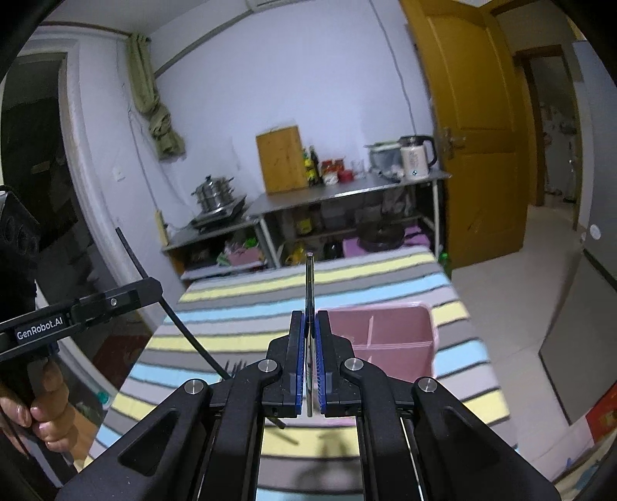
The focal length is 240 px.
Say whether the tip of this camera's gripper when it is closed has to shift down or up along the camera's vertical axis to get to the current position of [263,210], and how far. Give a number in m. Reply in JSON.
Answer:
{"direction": "up", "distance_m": 0.304}

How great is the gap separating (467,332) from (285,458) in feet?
1.143

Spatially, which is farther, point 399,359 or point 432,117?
point 432,117

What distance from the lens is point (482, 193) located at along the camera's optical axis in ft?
3.961

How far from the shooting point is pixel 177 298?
150.5 cm

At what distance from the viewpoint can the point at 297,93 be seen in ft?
4.366

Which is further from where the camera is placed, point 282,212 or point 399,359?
point 282,212

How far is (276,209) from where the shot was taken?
1.262m

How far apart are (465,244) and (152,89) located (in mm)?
2473

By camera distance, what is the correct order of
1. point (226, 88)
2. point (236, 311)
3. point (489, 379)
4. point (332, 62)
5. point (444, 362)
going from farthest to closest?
point (226, 88), point (332, 62), point (236, 311), point (444, 362), point (489, 379)

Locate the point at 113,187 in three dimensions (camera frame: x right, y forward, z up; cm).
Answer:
(-113.7, 100.8, 41.9)

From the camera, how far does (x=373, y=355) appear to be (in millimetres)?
244

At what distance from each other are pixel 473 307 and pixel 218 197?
1724mm

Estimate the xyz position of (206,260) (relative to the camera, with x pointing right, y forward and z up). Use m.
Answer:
(-0.688, 1.537, -0.013)

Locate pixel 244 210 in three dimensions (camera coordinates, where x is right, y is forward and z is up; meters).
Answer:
(-0.411, 1.504, 0.312)

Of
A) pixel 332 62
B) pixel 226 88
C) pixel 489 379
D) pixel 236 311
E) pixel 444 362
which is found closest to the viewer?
pixel 489 379

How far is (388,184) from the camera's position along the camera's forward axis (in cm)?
117.2

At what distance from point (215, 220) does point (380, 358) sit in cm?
128.9

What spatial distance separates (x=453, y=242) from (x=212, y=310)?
1492 mm

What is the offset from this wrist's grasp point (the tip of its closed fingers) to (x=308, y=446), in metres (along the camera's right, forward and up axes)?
(0.001, 0.119, -0.219)

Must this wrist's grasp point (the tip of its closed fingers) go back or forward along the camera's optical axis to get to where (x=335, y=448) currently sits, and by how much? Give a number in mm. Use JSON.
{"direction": "forward", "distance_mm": 108}

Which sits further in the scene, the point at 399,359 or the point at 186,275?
the point at 186,275

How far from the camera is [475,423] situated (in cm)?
4.2

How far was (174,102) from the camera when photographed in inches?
52.44

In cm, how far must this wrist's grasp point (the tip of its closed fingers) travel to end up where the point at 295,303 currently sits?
41.6

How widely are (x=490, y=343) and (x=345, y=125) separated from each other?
1607 mm

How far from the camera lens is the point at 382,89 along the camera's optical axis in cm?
126.5
